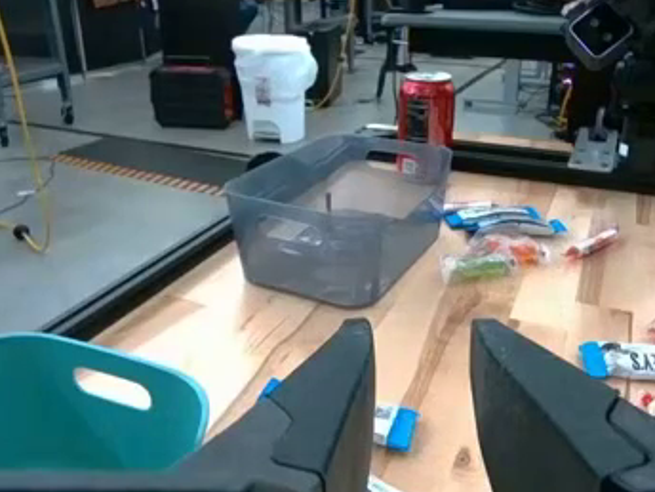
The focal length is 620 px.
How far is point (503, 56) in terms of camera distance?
1.069m

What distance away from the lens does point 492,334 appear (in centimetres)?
9.6

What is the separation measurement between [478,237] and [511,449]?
51.5 cm

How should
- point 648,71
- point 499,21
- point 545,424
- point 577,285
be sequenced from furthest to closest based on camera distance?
point 499,21 → point 648,71 → point 577,285 → point 545,424

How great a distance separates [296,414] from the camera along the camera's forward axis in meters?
0.071

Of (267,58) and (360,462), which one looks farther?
(267,58)

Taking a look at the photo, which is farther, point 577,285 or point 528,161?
point 528,161

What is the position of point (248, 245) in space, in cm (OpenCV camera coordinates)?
(-6.2, -0.1, 50.0)

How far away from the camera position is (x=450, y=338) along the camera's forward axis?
442 millimetres

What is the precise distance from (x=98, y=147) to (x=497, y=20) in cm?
346.9

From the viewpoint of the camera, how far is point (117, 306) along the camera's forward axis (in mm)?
481

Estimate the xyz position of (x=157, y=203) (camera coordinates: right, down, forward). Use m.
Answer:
(-0.849, -0.216, 3.158)

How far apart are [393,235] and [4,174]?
3.665 m

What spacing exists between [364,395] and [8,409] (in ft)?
0.954

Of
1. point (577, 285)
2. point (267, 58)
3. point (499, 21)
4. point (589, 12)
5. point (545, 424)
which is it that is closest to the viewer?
point (545, 424)

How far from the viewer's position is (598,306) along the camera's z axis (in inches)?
18.53

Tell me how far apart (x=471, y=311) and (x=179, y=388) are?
0.265 m

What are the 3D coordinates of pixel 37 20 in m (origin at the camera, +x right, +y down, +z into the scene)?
(-2.062, -1.610, 4.486)

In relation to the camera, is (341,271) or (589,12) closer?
(341,271)

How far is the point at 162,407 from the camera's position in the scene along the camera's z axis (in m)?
0.285

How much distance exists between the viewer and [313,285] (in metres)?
0.486

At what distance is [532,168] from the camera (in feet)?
2.411

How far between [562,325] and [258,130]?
3.746 m
